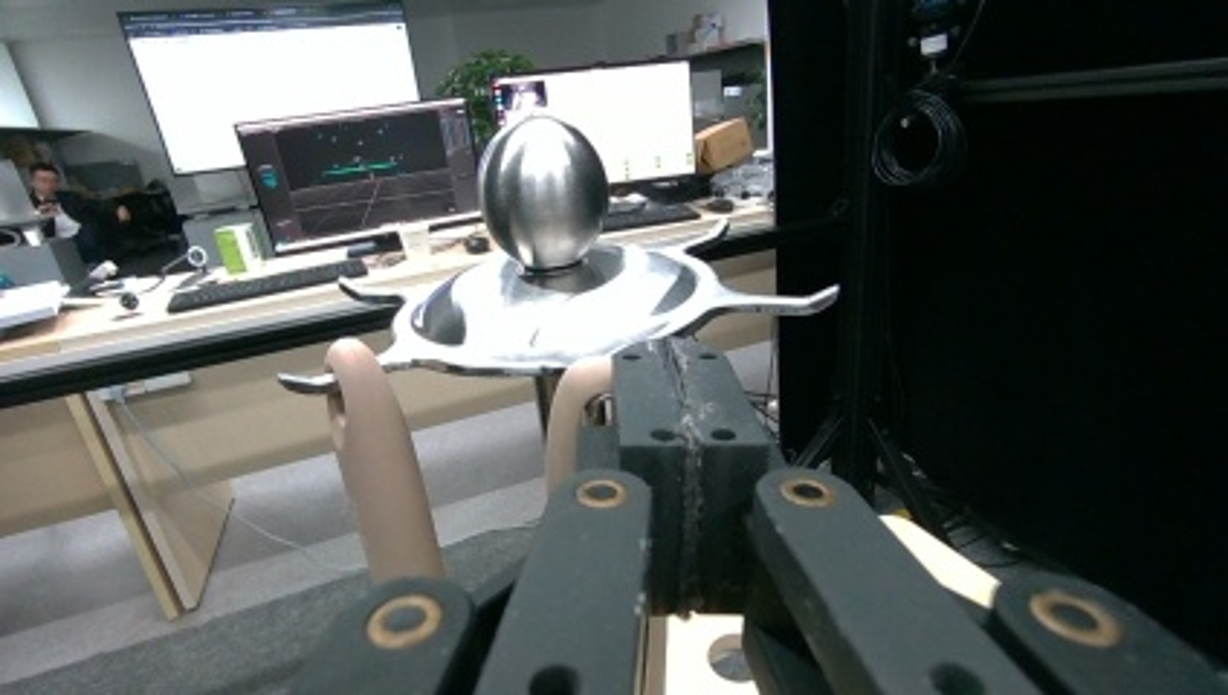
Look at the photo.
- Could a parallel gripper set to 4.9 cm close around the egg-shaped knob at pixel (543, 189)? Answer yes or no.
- yes
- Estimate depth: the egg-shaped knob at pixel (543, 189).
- about 14.2 cm
